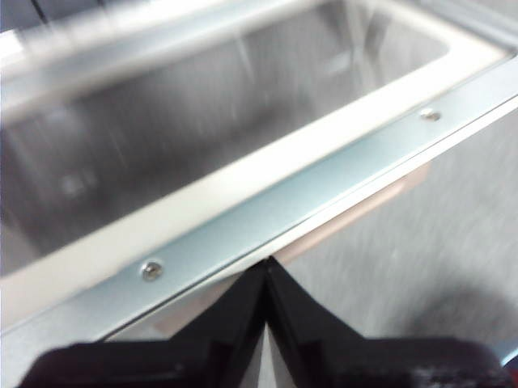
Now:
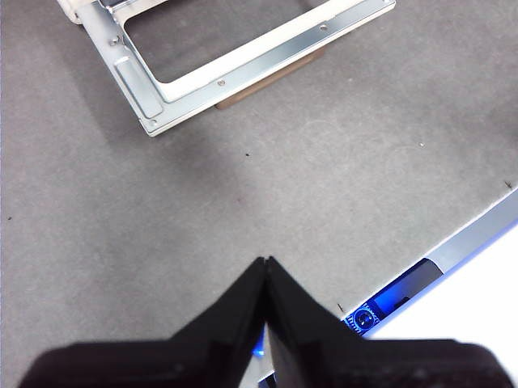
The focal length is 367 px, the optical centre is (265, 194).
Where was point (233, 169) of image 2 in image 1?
out of view
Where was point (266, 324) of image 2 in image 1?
on the gripper
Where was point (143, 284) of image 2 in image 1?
out of view
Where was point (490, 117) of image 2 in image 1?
out of view
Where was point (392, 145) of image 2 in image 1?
hidden
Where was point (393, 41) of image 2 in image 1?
[457, 190]
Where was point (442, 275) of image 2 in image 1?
out of view
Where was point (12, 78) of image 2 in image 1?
out of view
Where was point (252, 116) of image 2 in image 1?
hidden
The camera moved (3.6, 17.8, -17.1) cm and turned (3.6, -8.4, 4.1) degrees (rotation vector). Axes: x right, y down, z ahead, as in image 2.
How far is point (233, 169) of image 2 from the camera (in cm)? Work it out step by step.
In image 1: out of view, so can't triangulate
Depth by eye: about 37.8 cm
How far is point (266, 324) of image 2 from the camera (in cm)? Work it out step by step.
In image 1: it moves with the camera, so can't triangulate
Depth by eye: about 12.1 cm
